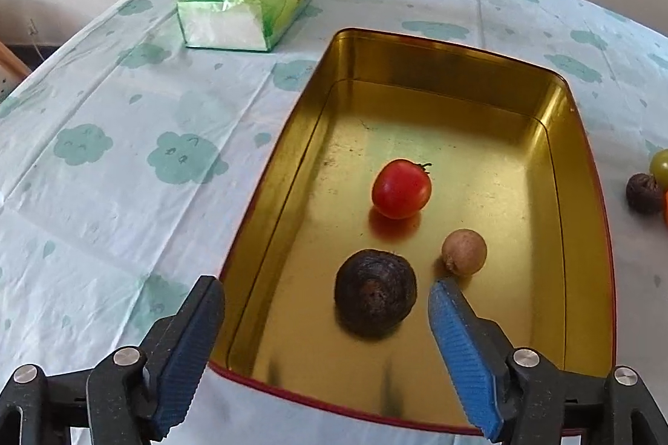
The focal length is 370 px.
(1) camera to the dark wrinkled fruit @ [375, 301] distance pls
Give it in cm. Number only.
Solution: 16.0
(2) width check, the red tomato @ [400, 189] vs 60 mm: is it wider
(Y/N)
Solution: N.
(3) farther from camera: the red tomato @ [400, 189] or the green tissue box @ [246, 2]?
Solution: green tissue box
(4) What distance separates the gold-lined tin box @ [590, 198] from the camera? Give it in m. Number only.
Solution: 0.171
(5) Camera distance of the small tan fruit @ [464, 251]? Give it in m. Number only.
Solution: 0.178
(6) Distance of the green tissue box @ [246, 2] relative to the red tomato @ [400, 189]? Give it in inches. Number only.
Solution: 8.4
